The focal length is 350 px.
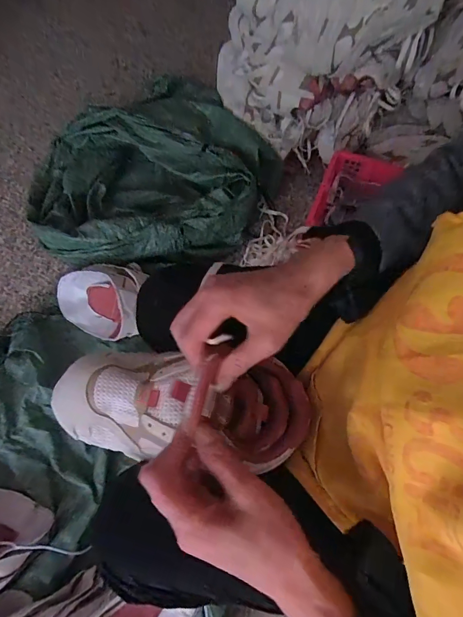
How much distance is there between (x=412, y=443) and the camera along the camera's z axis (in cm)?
21.9

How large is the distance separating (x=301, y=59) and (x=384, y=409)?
0.677 metres

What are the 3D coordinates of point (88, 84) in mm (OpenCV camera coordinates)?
(-408, -641, 1015)

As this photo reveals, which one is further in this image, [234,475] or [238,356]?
[238,356]

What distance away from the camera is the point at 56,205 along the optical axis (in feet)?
2.694

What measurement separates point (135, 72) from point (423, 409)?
1149 millimetres

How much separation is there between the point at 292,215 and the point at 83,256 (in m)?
0.513

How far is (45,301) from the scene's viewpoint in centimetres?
80.0

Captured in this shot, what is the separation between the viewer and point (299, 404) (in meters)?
0.351

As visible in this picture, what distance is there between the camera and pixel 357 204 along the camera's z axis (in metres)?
0.880

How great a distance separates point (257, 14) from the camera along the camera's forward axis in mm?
641

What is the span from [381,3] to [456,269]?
565 millimetres

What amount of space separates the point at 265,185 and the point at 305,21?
1.102 feet

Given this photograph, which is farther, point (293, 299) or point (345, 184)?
point (345, 184)

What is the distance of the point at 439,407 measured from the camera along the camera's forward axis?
0.685 feet

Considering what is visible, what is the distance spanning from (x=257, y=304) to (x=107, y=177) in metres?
0.737

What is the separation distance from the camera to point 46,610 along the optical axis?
52.4cm

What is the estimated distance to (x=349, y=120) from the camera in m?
0.783

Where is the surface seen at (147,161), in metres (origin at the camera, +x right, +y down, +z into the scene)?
(-0.204, -0.357, 0.858)

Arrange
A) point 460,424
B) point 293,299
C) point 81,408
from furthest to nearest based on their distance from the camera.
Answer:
point 81,408 → point 293,299 → point 460,424

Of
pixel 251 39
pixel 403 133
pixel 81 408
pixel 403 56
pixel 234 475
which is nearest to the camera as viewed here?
pixel 234 475

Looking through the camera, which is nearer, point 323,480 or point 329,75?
point 323,480

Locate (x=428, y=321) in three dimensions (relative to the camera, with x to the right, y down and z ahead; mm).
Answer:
(130, 9, 235)
